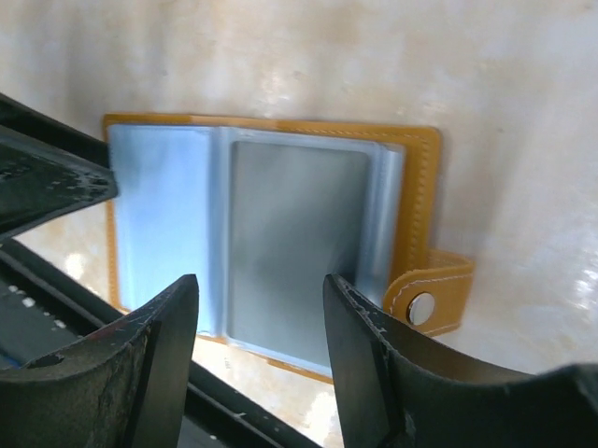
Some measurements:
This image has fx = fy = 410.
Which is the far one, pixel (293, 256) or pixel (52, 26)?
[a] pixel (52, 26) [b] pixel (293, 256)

[a]

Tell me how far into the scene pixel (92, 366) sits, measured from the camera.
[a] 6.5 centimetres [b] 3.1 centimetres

[a]

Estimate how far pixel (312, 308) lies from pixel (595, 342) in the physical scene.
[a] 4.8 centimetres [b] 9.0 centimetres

[b]

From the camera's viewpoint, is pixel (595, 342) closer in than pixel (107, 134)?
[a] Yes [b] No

[a]

